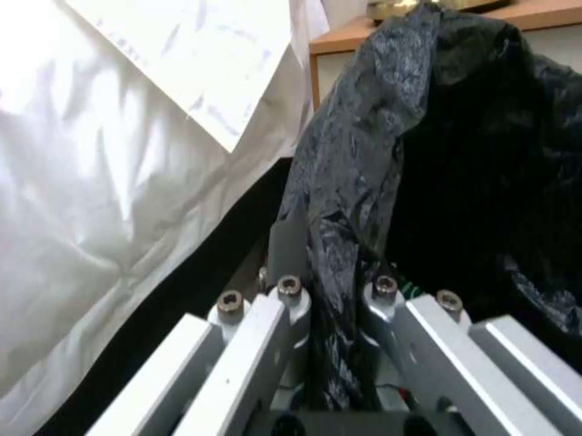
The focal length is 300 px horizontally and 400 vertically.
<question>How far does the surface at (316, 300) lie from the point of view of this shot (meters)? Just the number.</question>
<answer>0.106</answer>
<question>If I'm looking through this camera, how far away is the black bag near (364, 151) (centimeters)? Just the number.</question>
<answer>11.8</answer>
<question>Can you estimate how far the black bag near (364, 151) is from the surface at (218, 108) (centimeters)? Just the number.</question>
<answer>16.8</answer>
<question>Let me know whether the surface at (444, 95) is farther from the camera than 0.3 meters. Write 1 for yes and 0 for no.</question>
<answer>0</answer>
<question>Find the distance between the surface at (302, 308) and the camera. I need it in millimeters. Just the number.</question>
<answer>100</answer>
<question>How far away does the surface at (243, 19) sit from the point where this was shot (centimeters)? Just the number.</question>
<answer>23.5</answer>
